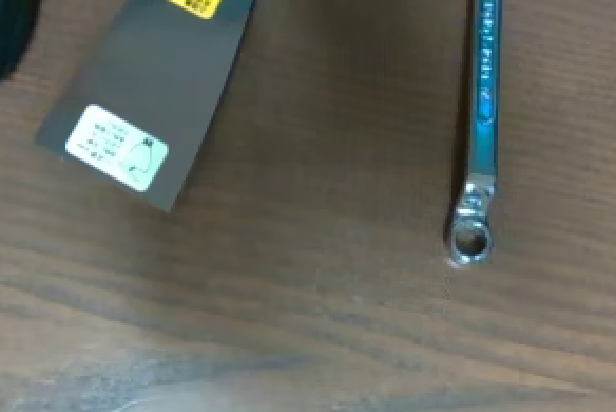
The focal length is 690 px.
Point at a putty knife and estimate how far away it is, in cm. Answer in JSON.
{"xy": [131, 117], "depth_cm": 22.7}
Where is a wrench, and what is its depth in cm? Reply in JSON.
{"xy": [469, 233], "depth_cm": 24.2}
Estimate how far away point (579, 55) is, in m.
0.253
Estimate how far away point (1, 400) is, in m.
0.227
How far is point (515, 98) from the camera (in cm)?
24.9
